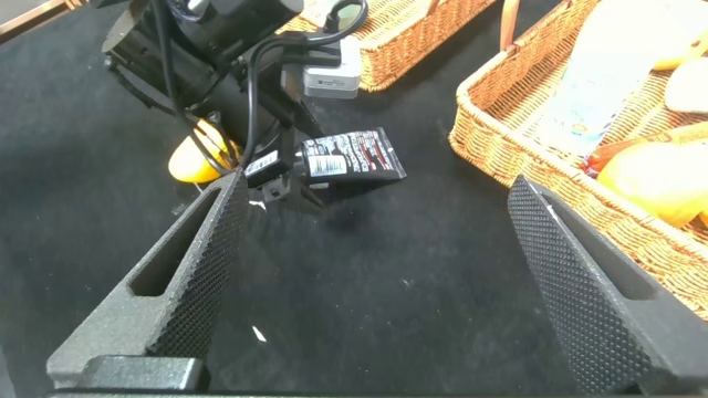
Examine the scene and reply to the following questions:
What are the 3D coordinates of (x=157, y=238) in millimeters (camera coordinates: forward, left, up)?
(374, 202, -37)

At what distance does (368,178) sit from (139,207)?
0.840 feet

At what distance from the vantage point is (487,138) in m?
0.341

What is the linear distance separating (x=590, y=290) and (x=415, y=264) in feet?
0.821

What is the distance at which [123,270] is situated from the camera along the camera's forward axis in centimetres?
35.9

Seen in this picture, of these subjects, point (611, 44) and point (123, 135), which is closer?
point (611, 44)

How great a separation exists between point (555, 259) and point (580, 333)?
0.020 metres

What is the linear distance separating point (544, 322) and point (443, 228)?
11.5 centimetres

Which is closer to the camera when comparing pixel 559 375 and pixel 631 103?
pixel 559 375

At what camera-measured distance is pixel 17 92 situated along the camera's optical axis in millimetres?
537

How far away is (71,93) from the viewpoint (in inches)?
20.41

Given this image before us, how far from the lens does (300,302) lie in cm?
32.5

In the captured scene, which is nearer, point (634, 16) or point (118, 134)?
point (634, 16)

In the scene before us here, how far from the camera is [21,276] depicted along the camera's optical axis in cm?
37.1

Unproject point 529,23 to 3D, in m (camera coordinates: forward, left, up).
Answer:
(0.484, -0.241, 0.243)

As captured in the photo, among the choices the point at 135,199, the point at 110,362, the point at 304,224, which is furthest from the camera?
the point at 135,199

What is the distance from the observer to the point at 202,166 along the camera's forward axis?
14.77 inches

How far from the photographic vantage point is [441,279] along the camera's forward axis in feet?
1.052

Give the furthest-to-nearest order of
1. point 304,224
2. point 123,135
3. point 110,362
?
1. point 123,135
2. point 304,224
3. point 110,362

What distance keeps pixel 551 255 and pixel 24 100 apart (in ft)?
2.312

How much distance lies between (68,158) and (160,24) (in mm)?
337

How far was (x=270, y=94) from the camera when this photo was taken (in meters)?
0.281

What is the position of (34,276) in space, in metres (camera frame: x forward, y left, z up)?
(0.369, 0.329, -0.077)
